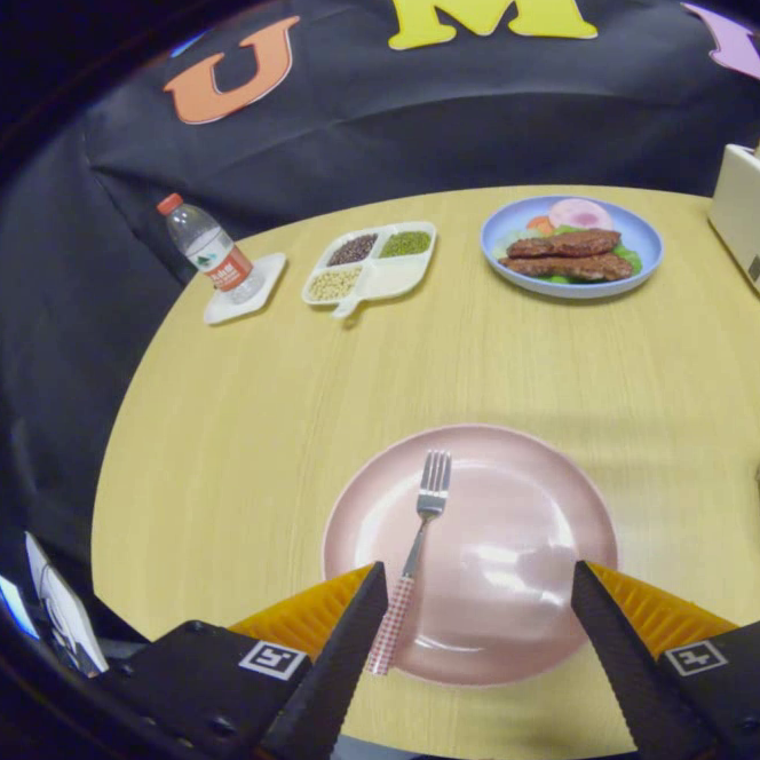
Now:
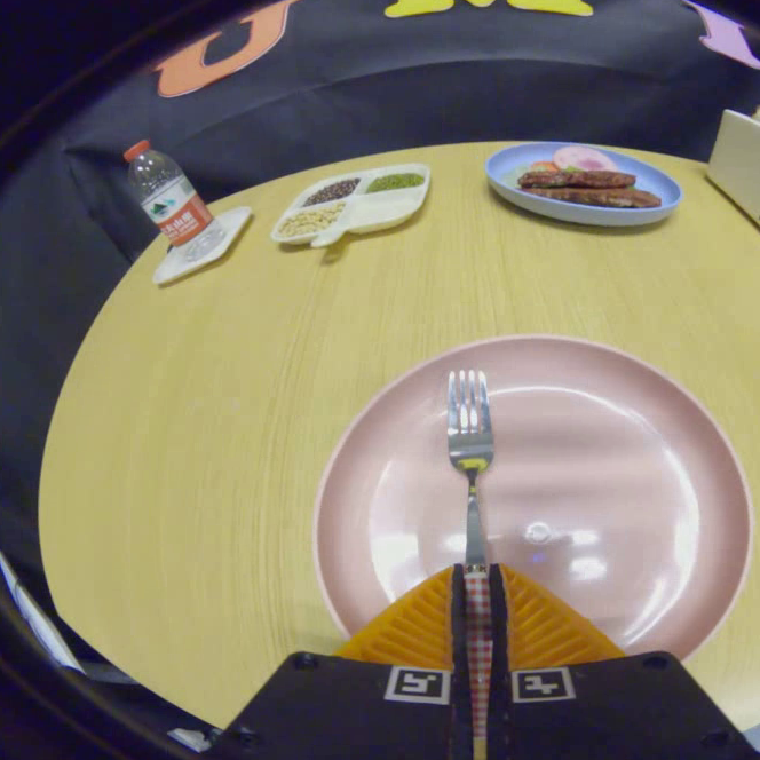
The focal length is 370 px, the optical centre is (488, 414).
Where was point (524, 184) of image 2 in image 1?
[510, 256]
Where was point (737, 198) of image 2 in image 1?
[732, 245]
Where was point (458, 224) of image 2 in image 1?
[452, 297]
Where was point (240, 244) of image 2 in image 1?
[277, 295]
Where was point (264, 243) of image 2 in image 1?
[297, 300]
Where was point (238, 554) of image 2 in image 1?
[273, 554]
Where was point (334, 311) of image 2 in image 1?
[349, 379]
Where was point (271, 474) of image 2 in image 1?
[300, 502]
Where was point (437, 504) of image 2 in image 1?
[404, 535]
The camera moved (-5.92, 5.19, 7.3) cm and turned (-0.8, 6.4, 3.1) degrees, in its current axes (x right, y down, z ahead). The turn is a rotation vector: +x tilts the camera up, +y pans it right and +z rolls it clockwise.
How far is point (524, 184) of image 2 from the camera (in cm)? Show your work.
Same point in image 1: (510, 256)
Lens distortion: too large to triangulate
Estimated depth ≈ 27.8 cm
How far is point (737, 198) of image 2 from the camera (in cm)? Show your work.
Same point in image 1: (732, 245)
Lens distortion: too large to triangulate
Estimated depth ≈ 30.5 cm
